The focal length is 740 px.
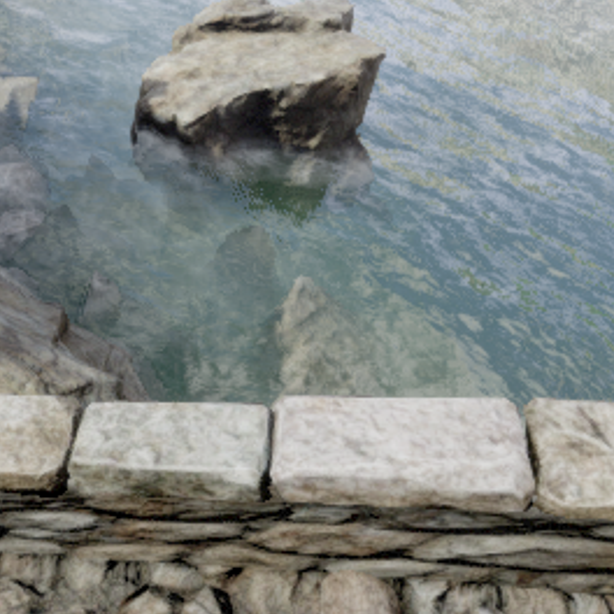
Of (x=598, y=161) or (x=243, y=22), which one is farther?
(x=598, y=161)

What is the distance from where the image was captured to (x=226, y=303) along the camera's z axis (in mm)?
9058

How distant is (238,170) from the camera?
9502mm

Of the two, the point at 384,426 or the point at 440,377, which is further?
the point at 440,377

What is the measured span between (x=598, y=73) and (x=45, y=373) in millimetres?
19149

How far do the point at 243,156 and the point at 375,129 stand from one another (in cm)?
557

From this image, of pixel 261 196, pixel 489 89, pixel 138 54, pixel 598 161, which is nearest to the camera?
pixel 261 196

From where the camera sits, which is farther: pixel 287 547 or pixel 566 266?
pixel 566 266

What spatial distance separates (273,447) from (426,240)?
9.71m

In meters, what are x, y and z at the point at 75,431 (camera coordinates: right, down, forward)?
(-0.82, 0.44, 2.51)

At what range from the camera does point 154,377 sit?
276 inches

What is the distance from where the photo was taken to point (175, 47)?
10380 mm

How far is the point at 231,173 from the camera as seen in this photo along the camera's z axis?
9453 mm

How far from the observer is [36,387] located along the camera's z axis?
4.23 meters

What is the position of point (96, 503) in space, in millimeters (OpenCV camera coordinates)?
(-739, 681, 2492)

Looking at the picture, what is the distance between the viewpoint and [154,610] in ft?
8.64

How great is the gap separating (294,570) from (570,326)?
30.3ft

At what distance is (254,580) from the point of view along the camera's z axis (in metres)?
2.70

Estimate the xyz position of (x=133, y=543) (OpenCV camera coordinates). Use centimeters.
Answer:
(-64, 86, 265)

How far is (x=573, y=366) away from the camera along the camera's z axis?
34.5ft

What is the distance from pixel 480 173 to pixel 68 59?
7680 mm

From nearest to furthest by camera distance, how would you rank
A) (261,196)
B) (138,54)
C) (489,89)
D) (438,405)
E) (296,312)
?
(438,405) → (296,312) → (261,196) → (138,54) → (489,89)

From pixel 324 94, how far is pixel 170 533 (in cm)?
750
